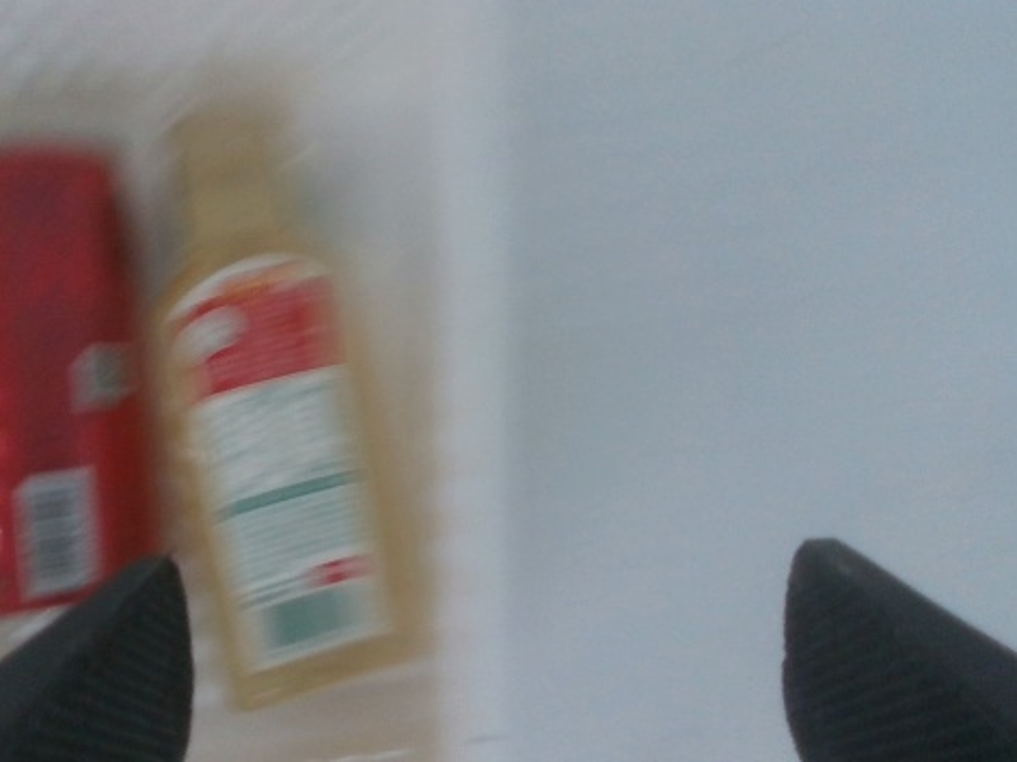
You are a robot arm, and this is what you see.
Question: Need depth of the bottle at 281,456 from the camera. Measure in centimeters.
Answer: 27.4cm

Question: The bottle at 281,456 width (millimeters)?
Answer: 57mm

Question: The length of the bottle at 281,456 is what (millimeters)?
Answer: 177mm

